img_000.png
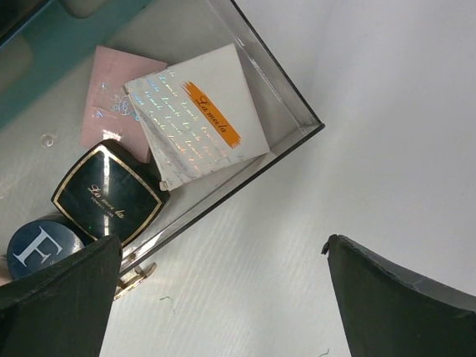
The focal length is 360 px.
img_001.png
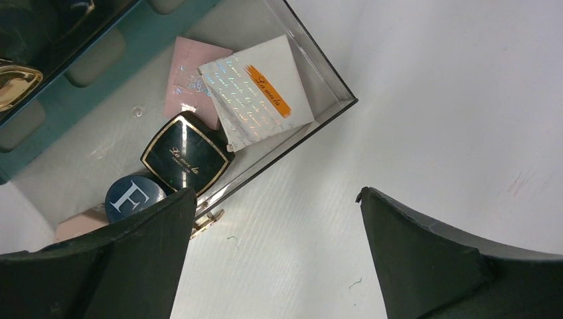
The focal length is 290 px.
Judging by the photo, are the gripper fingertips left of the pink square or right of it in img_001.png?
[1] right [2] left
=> [1]
